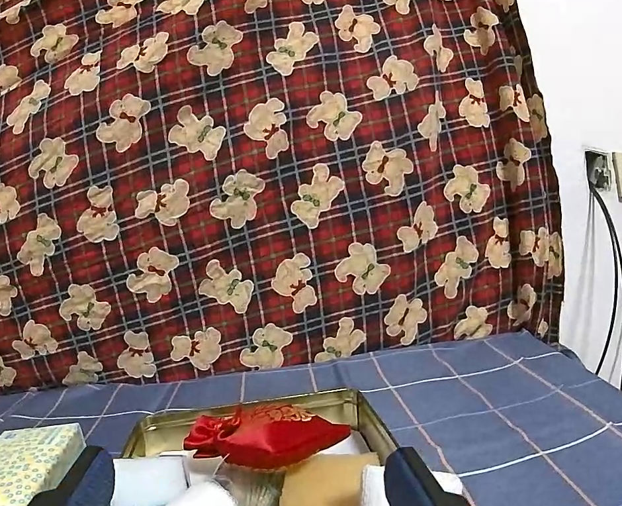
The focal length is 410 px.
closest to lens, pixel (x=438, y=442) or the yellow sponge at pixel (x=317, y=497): the yellow sponge at pixel (x=317, y=497)
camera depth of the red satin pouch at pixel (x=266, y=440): 0.213 meters
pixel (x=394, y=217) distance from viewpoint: 0.550 meters
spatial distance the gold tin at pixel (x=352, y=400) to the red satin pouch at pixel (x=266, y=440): 0.135 meters
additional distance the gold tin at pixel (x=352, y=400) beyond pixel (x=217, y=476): 0.088 meters
